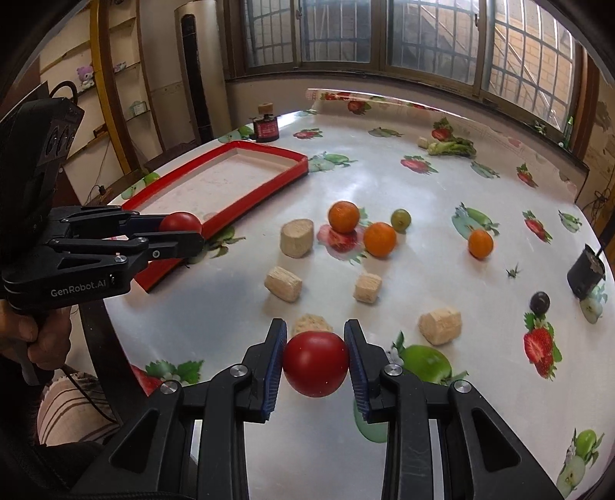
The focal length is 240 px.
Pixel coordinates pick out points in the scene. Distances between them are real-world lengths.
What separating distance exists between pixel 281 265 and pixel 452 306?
174 millimetres

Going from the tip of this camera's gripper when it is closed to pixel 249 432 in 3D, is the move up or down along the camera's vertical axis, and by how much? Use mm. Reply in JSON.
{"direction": "down", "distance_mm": 83}

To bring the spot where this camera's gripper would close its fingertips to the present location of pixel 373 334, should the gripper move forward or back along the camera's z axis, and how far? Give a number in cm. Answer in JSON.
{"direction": "forward", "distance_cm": 5.6}

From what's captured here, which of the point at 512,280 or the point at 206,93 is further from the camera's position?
the point at 206,93

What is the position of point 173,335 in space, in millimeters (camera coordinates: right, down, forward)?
(-129, 65, 184)

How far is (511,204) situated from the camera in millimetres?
317

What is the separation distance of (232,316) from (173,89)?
7.801 feet

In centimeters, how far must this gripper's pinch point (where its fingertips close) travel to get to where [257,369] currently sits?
5.4

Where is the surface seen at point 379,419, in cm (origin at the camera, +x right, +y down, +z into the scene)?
(2.1, 5.1, 6.4)

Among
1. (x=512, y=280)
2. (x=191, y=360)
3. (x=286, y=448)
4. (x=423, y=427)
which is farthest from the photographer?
(x=512, y=280)

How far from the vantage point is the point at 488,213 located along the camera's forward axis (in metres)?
0.295

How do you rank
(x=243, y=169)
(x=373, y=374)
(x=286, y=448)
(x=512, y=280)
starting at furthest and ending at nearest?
(x=243, y=169)
(x=512, y=280)
(x=286, y=448)
(x=373, y=374)

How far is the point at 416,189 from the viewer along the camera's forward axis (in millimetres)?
329

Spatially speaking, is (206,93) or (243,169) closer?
(243,169)

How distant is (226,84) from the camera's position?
1.613 m

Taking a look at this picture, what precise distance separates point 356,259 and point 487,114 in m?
1.291

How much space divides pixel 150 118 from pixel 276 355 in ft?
7.384

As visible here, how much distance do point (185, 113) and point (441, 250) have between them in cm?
234.8

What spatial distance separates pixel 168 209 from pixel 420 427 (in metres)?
0.392

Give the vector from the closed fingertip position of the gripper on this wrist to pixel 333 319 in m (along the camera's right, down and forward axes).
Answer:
(0.016, 0.009, 0.067)

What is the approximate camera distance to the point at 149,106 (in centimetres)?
125.0

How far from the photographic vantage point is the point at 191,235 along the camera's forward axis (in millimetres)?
153

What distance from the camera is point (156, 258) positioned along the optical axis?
131 millimetres

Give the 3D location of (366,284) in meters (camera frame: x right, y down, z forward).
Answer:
(0.044, 0.016, 0.192)

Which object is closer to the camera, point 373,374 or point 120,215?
point 373,374

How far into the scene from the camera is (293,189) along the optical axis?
329 mm

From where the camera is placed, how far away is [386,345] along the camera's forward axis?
17.8cm
